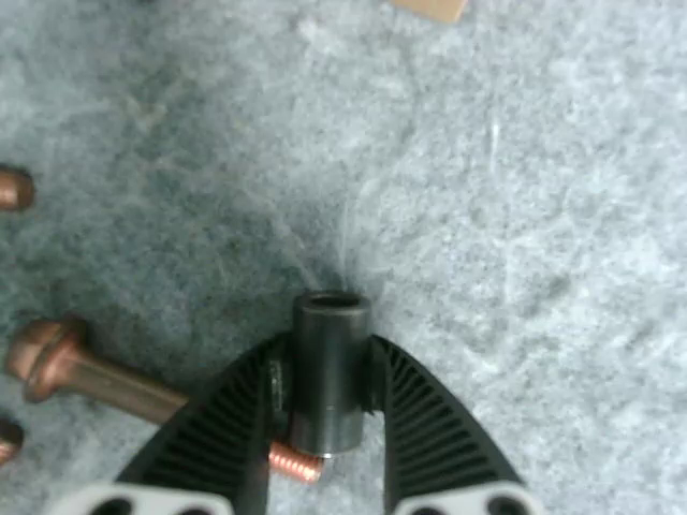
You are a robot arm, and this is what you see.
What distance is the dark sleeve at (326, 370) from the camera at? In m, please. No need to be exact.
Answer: Around 0.10 m.
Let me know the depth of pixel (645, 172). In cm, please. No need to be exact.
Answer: Around 12 cm.
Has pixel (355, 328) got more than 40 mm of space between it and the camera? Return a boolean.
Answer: True
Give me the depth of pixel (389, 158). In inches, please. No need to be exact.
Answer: Around 5 in.
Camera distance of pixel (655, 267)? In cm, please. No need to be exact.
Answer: Around 12 cm.
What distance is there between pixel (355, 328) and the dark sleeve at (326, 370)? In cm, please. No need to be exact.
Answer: Around 1 cm.
